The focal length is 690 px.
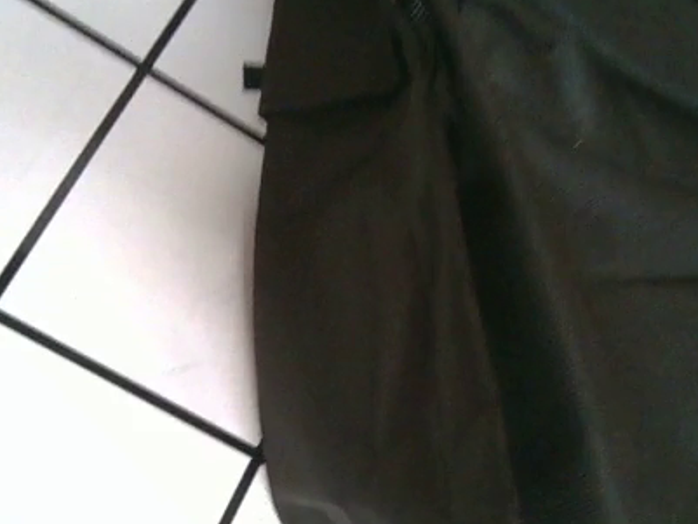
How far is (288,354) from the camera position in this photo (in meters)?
0.217

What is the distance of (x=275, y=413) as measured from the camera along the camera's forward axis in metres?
0.217

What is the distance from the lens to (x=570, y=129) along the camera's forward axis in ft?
0.861

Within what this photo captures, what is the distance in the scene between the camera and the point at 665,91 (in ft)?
0.904

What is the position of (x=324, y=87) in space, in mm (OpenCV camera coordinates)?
(-9, -60, 246)

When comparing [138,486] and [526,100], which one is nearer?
[138,486]

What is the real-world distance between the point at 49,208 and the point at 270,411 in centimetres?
9.9

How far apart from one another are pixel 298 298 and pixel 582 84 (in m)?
0.136

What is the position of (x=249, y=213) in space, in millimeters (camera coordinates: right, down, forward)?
(-36, -17, 246)

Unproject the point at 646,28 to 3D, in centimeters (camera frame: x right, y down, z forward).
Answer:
(11.3, -8.8, 27.9)

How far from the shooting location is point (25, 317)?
21.0 cm

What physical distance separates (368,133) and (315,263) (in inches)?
1.93

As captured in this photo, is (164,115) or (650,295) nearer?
(164,115)

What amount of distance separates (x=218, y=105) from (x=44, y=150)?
6.3cm

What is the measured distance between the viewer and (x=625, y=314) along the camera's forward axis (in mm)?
264

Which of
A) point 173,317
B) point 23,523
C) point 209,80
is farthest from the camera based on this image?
point 209,80

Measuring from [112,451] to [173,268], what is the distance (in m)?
0.064

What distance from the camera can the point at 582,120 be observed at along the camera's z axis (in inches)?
10.42

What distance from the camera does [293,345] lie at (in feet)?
0.711

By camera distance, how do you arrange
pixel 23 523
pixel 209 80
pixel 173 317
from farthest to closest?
pixel 209 80 → pixel 173 317 → pixel 23 523

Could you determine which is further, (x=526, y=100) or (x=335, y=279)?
(x=526, y=100)

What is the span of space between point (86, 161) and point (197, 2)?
0.075m

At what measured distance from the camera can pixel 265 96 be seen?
0.256m
